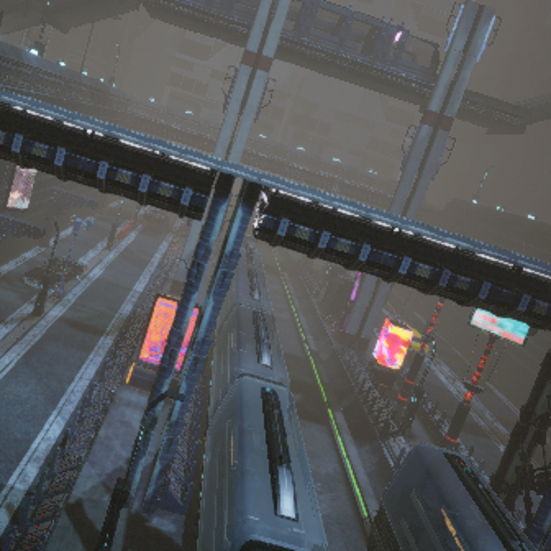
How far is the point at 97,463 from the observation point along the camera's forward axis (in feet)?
65.8

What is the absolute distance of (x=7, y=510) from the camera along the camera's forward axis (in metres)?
16.5

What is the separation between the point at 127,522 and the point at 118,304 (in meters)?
19.1

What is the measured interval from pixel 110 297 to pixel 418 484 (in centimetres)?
2322

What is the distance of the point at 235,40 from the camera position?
3936 centimetres

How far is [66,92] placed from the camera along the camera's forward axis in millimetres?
36442

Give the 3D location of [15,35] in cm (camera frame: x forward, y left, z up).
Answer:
(5441, 2951, 2730)

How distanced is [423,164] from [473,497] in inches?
1067

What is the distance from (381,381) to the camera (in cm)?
3731

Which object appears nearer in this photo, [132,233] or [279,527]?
[279,527]

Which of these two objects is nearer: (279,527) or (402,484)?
(279,527)

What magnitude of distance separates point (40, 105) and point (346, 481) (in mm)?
22028

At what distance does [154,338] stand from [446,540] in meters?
19.8

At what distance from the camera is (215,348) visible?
1115 inches

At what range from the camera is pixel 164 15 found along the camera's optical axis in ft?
124

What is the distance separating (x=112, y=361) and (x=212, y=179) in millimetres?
15273

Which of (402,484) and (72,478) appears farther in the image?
(402,484)

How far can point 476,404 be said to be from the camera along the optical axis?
41153mm

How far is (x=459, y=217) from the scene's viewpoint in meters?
61.4

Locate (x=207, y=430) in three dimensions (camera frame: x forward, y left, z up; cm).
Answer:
(2156, 283, -603)

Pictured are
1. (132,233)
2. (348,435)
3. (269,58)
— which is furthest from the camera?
(132,233)

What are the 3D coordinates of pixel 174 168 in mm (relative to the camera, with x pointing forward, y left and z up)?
(15332, 3083, 3295)

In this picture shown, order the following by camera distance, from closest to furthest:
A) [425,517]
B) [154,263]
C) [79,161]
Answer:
[79,161]
[425,517]
[154,263]
